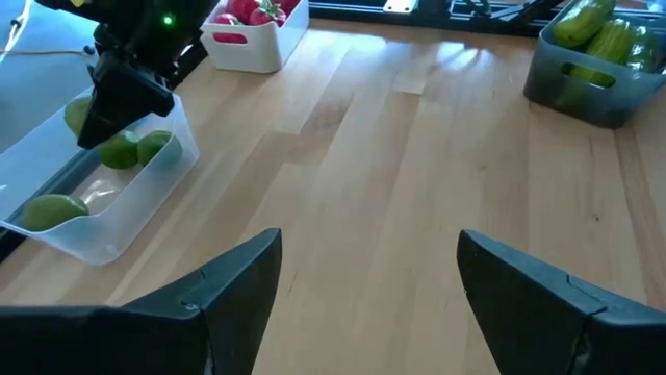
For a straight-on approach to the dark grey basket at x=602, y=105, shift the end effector 0.312 metres to the right and 0.014 metres up.
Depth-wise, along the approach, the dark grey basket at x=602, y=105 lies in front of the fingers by 0.321 metres.
